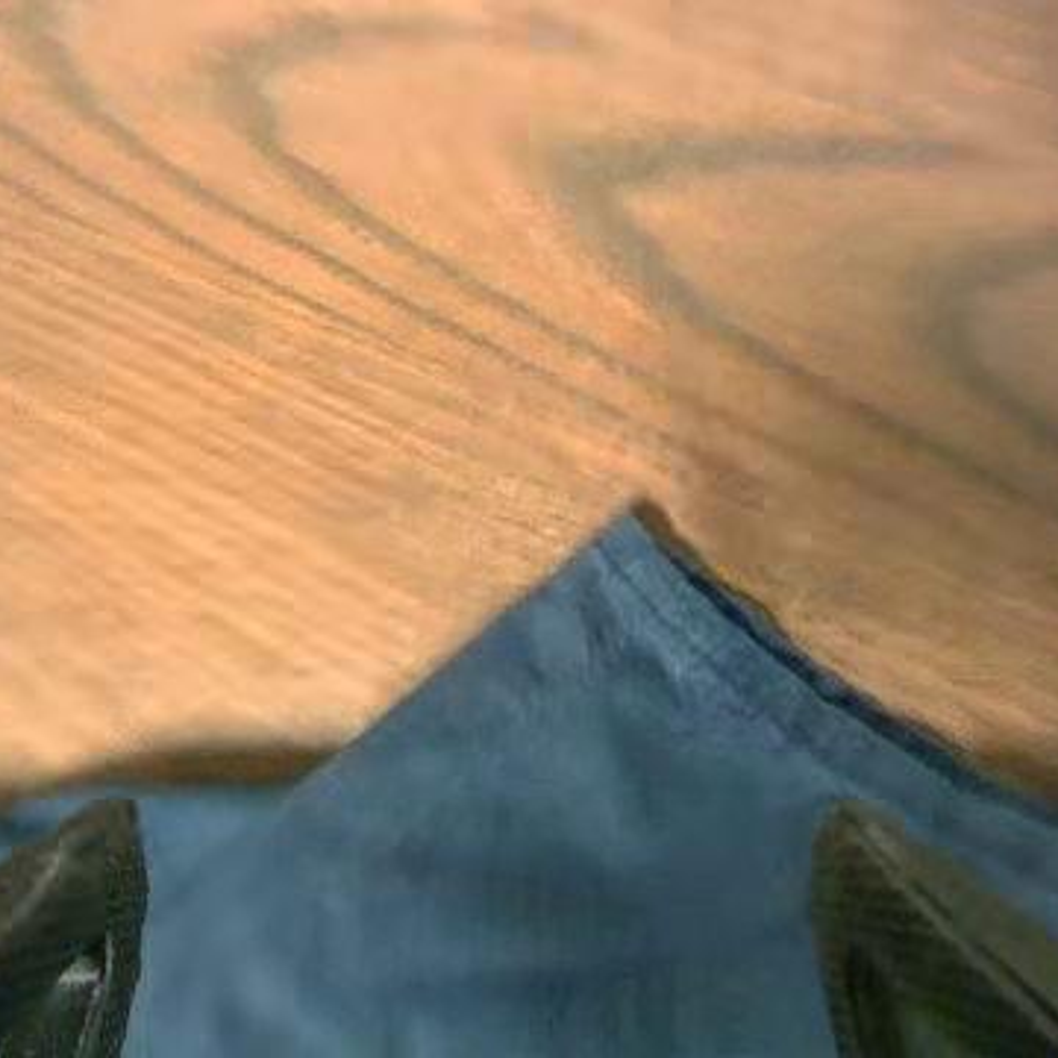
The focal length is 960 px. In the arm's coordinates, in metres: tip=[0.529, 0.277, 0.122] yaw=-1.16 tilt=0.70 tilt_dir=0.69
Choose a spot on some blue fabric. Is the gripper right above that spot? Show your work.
Blue fabric: pixel (518, 891)
Spot straight below the gripper: (604, 808)
Offset right in the image ≈ -0.020 m
Offset up in the image ≈ -0.019 m
Image right, in the arm's axes = (cos(yaw), sin(yaw)) = (cos(-1.16), sin(-1.16)) = (0.399, -0.917)
Image up, in the arm's axes = (-sin(yaw), cos(yaw)) = (0.917, 0.399)
Move = offset right × image right + offset up × image up = -0.020 × (0.399, -0.917) + (-0.019) × (0.917, 0.399) = (-0.025, 0.011) m
Target = tip + move = (0.529, 0.277) + (-0.025, 0.011) = (0.504, 0.288) m
Distance to move = √((-0.025)² + 0.011²) = 0.027 m
Lined up (within 0.02 m)? 0.027 ≥ 0.02, so no
